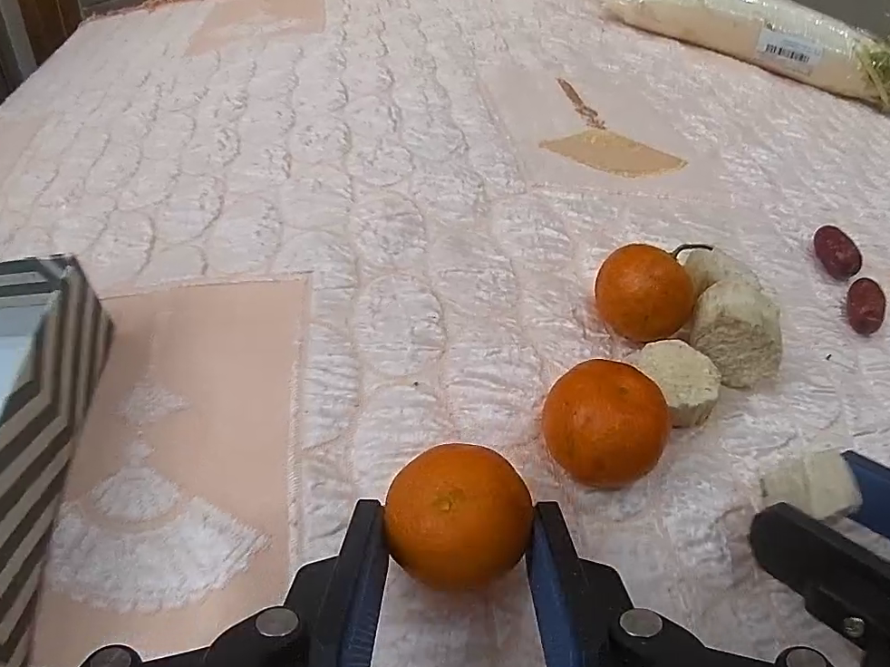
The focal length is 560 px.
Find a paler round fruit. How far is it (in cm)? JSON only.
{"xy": [459, 508], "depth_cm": 10.7}
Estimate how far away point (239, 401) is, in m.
0.158
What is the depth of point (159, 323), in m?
0.172
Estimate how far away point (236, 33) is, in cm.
32.8
